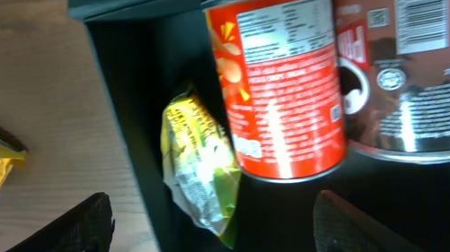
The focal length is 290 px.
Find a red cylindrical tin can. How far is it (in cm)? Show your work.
Location: (285, 77)
Endpoints: (223, 92), (337, 70)
Apparent size = sqrt((337 - 223)^2 + (92 - 70)^2) = 116 px
True size ≈ 6.1 cm
Distance = focal length * true size / apparent size = 290 * 6.1 / 116 = 15.2 cm
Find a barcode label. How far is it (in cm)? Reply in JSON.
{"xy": [414, 46], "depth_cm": 12.9}
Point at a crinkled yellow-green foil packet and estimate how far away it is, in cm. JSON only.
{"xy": [200, 167], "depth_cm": 19.1}
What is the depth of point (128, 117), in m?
0.162
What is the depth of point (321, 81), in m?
0.144
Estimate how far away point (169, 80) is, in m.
0.220
